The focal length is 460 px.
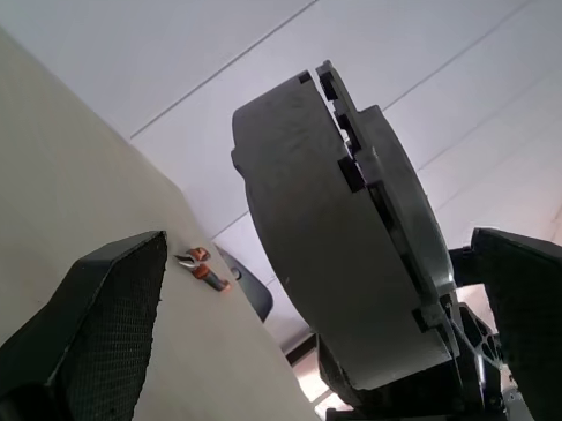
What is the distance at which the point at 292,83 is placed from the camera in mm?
108

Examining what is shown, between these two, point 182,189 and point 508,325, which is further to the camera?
point 182,189

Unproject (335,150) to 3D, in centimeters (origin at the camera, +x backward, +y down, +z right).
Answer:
(-9.4, -1.2, 1.1)

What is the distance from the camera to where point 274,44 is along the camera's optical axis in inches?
31.72

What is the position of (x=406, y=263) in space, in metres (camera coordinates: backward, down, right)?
(-0.094, 0.011, 0.026)

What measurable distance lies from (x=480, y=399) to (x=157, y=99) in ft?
2.262

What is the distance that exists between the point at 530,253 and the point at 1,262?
24.8cm

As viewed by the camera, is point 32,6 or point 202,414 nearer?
point 202,414

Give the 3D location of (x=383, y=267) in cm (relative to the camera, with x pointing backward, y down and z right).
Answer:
(-9.3, 1.1, 2.1)

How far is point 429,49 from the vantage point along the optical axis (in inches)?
36.02

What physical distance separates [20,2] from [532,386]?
65.3 centimetres

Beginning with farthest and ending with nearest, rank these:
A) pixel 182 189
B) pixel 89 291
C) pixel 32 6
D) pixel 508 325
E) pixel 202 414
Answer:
pixel 182 189 > pixel 32 6 > pixel 202 414 > pixel 508 325 > pixel 89 291

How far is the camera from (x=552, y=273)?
0.074 meters

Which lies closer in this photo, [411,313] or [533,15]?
[411,313]

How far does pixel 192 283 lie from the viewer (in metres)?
0.559

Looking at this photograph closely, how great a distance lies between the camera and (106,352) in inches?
2.75

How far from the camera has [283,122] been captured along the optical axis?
0.102 meters

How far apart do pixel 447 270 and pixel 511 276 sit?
0.012m

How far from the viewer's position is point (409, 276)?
0.304 ft

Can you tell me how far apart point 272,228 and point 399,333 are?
3.5cm

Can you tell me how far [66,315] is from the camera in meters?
0.064

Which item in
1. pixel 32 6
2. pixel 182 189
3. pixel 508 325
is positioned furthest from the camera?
pixel 182 189

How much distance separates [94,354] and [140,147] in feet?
2.543
